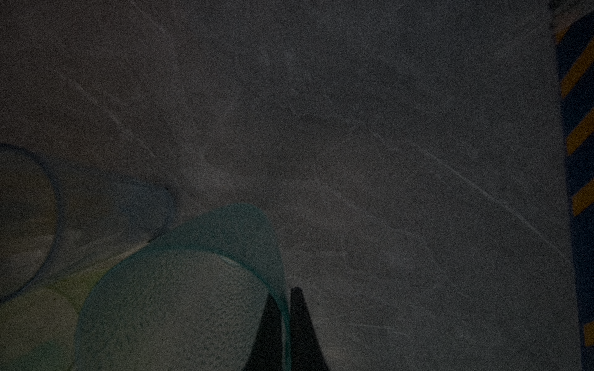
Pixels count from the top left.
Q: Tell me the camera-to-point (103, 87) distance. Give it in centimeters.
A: 26 cm
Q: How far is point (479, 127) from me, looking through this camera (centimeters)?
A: 26 cm
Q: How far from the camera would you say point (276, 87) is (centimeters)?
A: 27 cm
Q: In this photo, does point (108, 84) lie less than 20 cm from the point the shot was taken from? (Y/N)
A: N
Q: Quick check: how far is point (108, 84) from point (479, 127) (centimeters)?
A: 47 cm
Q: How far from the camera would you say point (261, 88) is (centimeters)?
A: 27 cm
